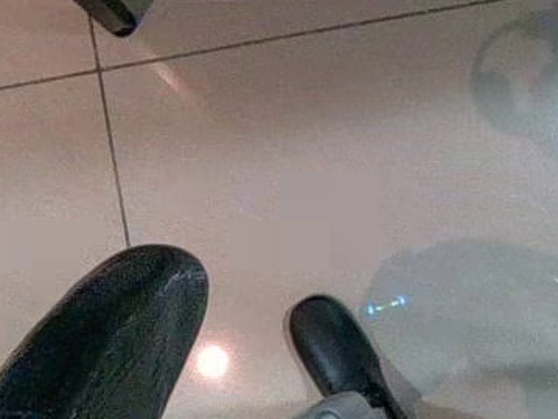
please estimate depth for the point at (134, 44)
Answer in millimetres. 685mm
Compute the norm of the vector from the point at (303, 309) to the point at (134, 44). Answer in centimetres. 33.0cm
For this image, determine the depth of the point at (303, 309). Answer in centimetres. 64.9cm
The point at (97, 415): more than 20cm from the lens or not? no
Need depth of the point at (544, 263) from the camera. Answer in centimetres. 63.1cm
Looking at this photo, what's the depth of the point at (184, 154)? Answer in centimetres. 67.9cm
